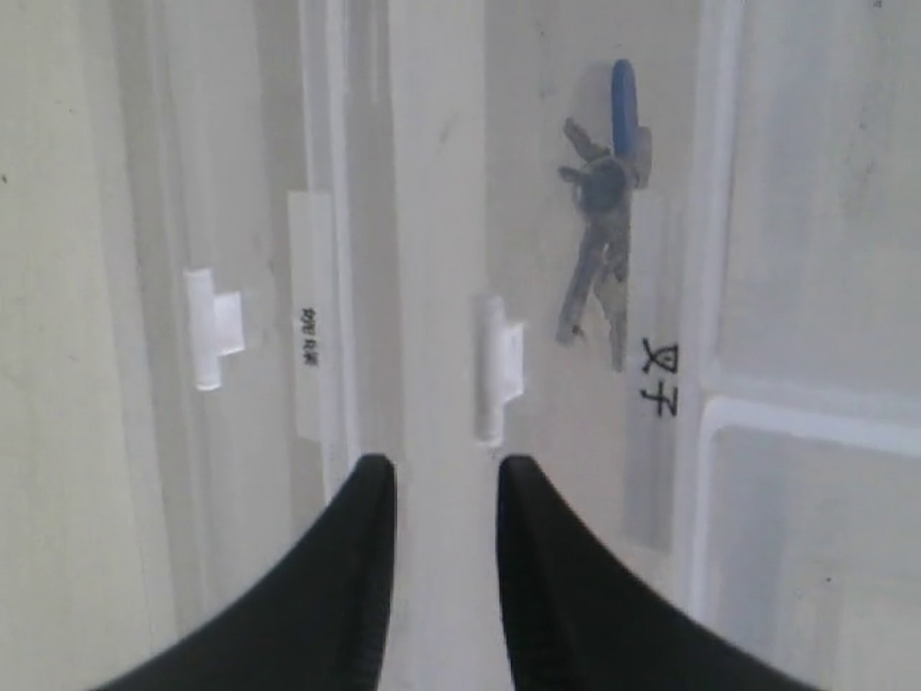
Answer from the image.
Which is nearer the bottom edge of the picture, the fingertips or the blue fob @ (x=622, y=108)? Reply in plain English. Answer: The fingertips are closer to the bottom edge than the blue fob @ (x=622, y=108).
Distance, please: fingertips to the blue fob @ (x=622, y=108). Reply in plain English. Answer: The gap from the gripper tips to the blue fob @ (x=622, y=108) is around 0.084 metres.
